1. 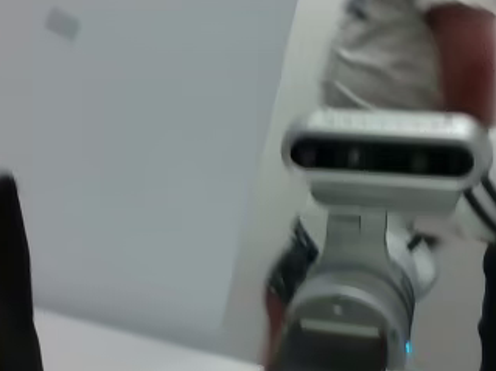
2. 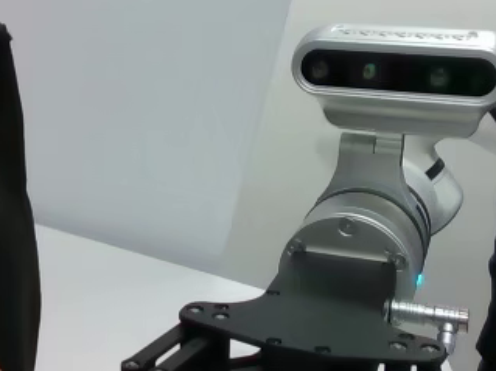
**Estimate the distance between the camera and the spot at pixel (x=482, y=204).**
209.0 cm.

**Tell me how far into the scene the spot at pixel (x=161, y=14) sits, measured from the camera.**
86.1 cm.

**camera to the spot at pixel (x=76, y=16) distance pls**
85.6 cm.

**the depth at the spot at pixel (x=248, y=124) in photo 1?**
89.9 cm.

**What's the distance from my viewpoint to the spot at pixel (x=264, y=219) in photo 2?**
204.3 cm.

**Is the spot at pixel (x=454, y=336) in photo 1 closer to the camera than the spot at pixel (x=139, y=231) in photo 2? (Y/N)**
N.

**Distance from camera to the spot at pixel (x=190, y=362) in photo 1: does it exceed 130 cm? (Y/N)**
N.

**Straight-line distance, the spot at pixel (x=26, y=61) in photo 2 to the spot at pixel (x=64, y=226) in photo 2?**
16.2 cm.

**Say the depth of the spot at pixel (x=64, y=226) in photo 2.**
90.3 cm.

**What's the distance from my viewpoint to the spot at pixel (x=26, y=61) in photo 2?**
86.2 cm.

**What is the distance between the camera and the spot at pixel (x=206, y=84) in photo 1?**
88.8 cm.

